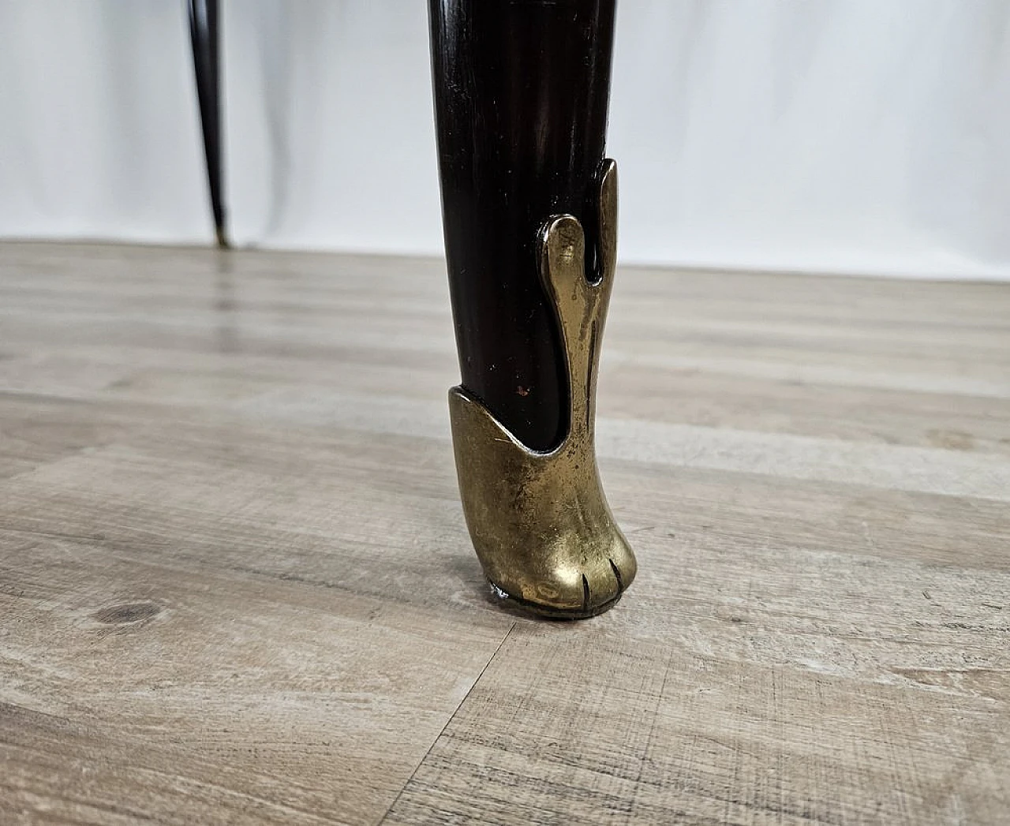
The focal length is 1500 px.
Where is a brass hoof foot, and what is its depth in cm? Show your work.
Location: (559, 484)
Opposite edges: (538, 613), (611, 161)
Span in the image = sqrt((611 - 538)^2 + (613 - 161)^2) = 458 px
Physical span: about 10.2 cm
Depth = focal length * physical span / span in the image = 1500 * 10.2 / 458 = 33.4 cm
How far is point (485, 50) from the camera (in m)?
0.307
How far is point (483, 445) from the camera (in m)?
0.334
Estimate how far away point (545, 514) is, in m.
0.334
